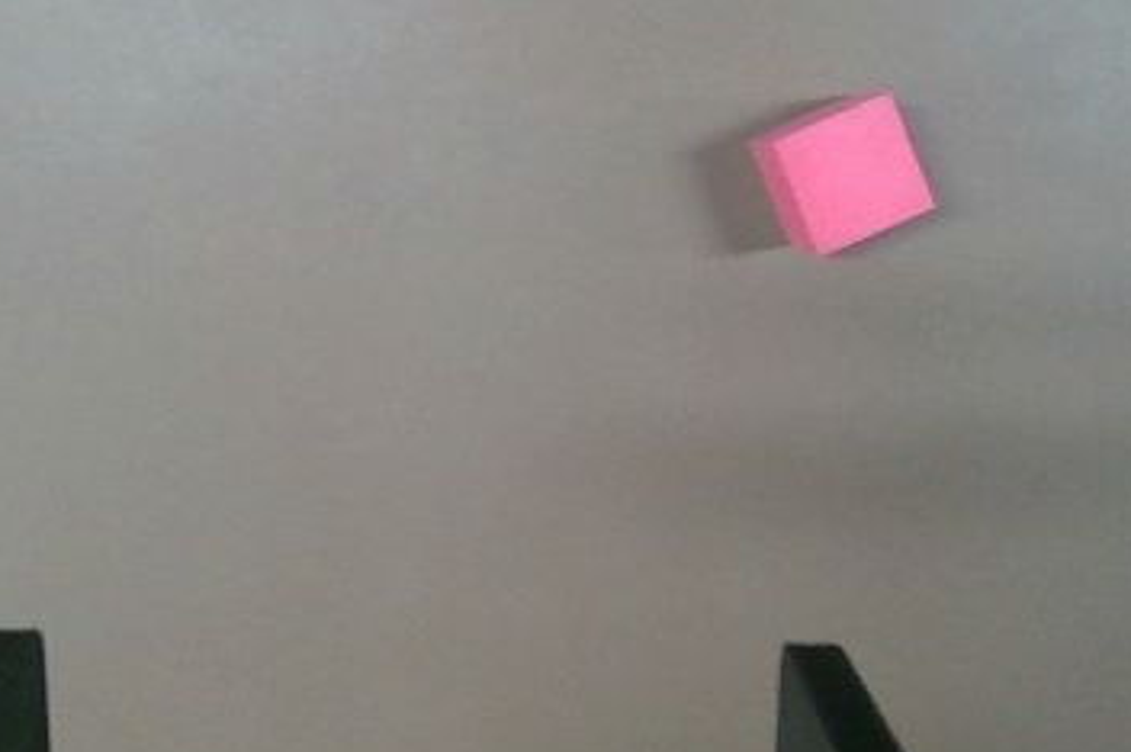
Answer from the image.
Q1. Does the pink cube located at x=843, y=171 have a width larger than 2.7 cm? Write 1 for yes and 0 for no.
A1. 1

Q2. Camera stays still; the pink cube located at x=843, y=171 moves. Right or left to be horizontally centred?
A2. Left.

